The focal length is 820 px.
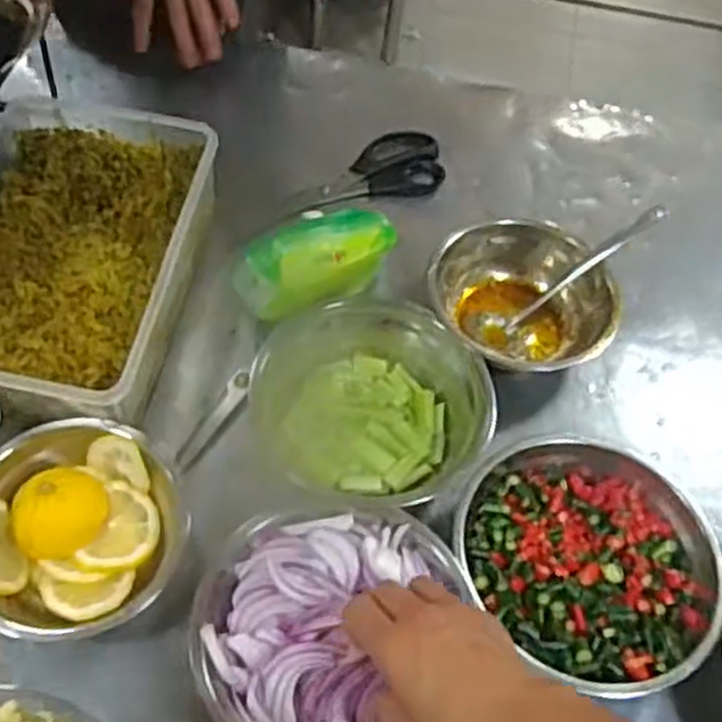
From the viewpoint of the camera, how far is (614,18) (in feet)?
6.42

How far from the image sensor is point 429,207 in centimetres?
82.9

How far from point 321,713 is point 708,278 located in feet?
1.73

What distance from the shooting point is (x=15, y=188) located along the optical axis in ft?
2.36

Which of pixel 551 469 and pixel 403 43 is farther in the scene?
pixel 403 43

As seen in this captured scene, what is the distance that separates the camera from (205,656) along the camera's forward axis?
526mm

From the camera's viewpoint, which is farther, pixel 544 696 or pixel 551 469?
pixel 551 469

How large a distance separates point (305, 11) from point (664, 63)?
2.752ft

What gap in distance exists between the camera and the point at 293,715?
1.732 feet

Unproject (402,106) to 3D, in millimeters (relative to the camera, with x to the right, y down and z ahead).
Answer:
(43, -273, 890)

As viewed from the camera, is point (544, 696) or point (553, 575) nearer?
point (544, 696)

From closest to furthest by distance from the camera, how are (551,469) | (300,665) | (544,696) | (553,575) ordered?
(544,696)
(300,665)
(553,575)
(551,469)

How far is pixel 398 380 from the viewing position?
70.0 cm

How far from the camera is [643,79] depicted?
6.525 ft

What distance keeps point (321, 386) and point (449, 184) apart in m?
0.29

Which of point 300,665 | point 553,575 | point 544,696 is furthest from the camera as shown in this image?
point 553,575

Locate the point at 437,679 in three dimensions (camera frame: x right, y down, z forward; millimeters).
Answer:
(41, 173, 447)

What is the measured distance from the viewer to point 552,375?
0.75m

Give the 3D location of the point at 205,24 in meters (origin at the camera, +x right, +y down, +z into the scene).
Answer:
(-0.163, -0.352, 0.856)

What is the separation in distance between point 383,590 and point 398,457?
160mm

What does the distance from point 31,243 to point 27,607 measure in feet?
1.02

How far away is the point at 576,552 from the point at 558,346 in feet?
0.68

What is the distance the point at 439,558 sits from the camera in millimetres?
581
